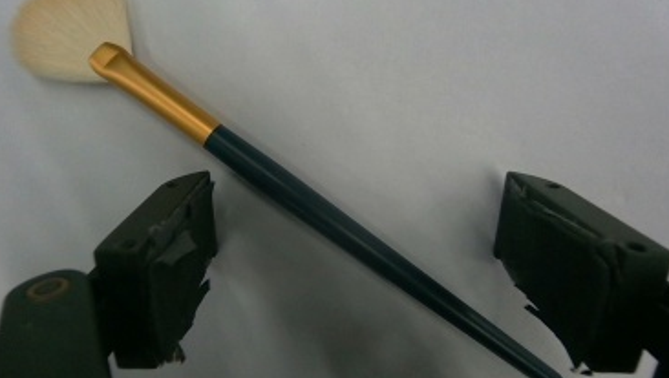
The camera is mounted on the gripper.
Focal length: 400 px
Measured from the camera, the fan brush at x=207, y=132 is 10 centimeters away.
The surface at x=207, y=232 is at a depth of 8 centimeters.
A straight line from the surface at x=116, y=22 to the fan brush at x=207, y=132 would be 4 centimeters long.
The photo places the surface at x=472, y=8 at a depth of 10 centimeters.
